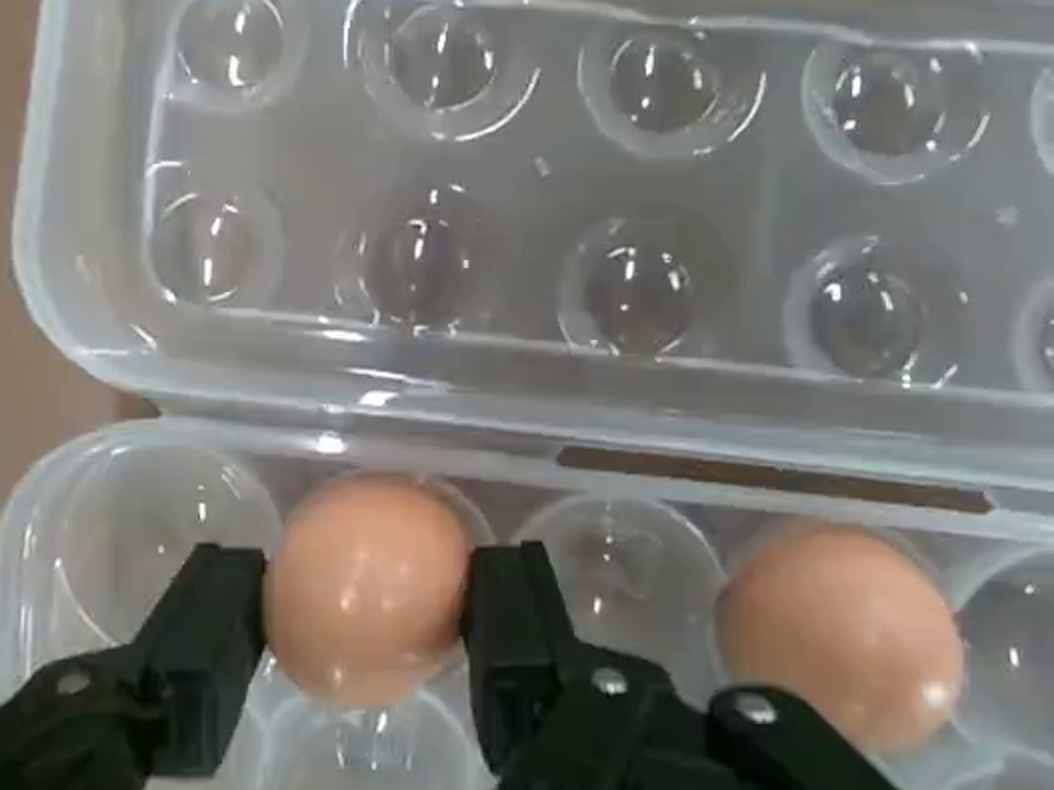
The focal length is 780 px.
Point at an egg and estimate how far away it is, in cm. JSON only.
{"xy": [365, 589], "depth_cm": 12.1}
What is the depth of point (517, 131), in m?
0.165
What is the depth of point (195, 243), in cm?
16.9
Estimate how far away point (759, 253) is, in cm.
16.4
